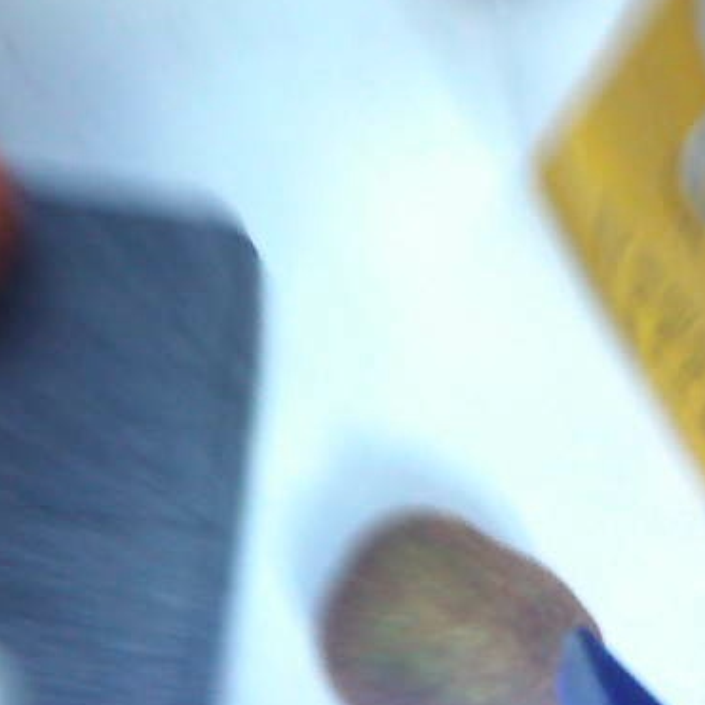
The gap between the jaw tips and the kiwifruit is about 4.6 in.
